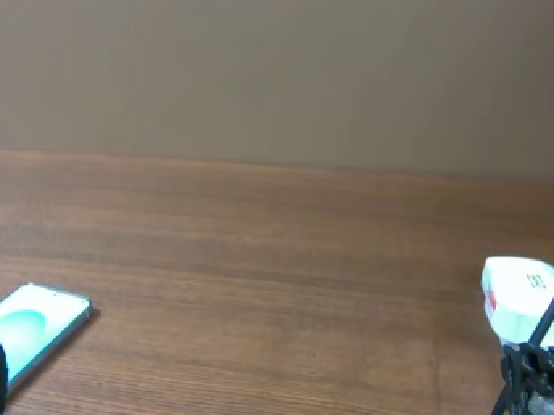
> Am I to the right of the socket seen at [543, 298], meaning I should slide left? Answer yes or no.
No.
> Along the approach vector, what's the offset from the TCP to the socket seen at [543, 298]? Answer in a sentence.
Looking down the gripper's axis, the fingertips are behind the socket seen at [543, 298] by 190 millimetres.
